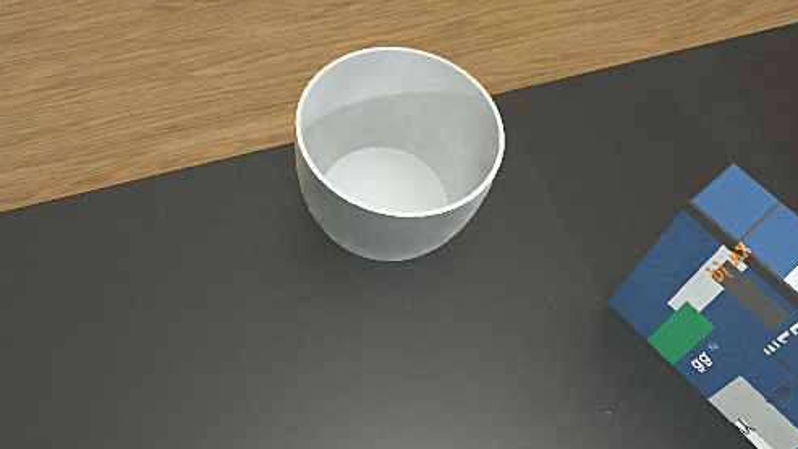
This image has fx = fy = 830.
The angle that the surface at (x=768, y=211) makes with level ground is 0°.
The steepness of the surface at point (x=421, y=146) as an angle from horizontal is 65°.
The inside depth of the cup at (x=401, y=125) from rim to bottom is 55 millimetres.
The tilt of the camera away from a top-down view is 31°.
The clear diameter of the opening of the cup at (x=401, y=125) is 78 millimetres.
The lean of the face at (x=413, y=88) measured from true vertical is 5°.
